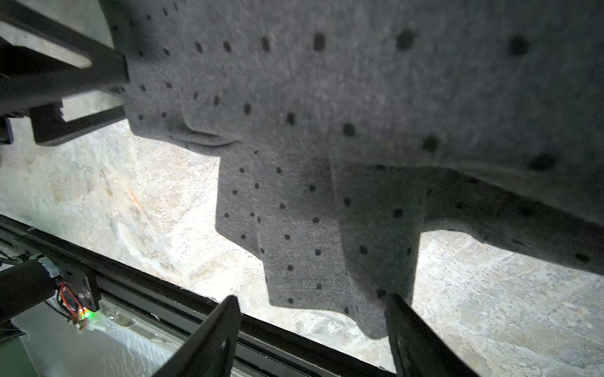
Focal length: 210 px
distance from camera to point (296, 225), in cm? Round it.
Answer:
Roughly 13 cm from the viewpoint.
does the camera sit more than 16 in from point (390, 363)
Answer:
no
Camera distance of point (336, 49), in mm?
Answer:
Looks like 67 mm.
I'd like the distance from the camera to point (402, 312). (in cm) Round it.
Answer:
I'd estimate 8 cm.
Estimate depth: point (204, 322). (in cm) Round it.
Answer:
Around 8 cm.
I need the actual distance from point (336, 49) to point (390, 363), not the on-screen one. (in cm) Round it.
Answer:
The distance is about 22 cm.
